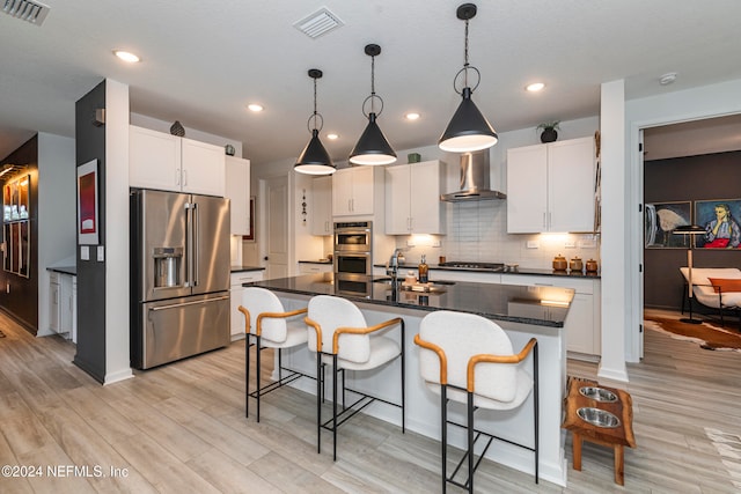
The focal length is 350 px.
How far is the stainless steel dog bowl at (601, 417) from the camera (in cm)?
204.9
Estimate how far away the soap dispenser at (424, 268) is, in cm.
281.0
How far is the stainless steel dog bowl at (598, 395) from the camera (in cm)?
227.9
